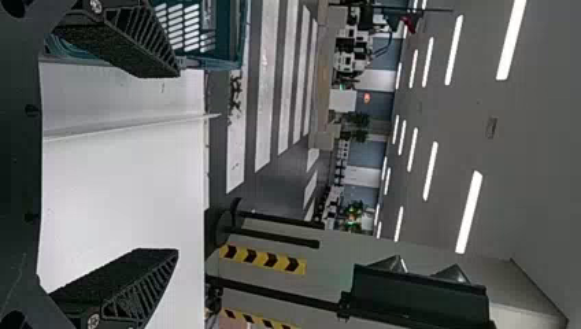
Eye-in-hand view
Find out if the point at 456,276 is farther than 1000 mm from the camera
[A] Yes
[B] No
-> A
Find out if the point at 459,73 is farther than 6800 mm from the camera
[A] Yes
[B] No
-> B
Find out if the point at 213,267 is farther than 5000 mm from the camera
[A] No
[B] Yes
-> A
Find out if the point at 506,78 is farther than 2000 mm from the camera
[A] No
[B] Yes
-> B
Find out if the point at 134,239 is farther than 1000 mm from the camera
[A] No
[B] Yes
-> A
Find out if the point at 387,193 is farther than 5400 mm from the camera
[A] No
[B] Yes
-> B
